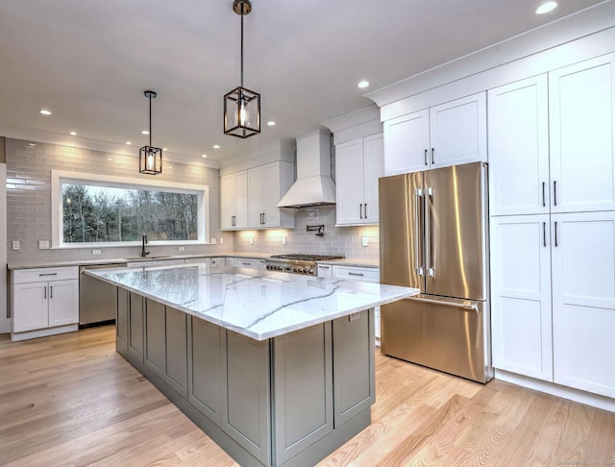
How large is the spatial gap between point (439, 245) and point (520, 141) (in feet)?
3.22

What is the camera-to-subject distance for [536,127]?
248cm

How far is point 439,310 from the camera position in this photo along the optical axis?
287cm

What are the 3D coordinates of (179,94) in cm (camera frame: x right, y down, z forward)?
(-125, -136, 330)

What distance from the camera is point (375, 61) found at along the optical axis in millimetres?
2764

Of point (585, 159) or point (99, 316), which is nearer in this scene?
point (585, 159)

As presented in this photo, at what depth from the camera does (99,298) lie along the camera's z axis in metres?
4.53

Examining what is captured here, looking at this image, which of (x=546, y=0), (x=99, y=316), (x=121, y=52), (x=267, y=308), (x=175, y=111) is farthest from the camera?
(x=99, y=316)

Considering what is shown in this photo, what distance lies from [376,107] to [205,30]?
80.1 inches

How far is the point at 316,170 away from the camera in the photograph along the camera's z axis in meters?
4.59

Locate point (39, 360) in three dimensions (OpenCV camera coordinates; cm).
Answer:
(-262, 125, 331)

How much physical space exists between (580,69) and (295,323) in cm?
258

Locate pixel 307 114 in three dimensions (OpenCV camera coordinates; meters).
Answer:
(-0.01, -1.39, 3.97)

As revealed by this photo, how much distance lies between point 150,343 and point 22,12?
2.41 meters

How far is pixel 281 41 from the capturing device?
96.0 inches

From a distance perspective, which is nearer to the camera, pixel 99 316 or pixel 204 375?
pixel 204 375

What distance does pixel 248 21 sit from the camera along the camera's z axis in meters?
2.20

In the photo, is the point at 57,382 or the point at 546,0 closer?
the point at 546,0

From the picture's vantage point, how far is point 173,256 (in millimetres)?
5648

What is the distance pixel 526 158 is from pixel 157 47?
285cm

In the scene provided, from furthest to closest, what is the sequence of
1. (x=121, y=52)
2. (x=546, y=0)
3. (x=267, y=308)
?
1. (x=121, y=52)
2. (x=546, y=0)
3. (x=267, y=308)

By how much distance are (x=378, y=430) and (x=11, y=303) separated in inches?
179

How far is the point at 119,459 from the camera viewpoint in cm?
182
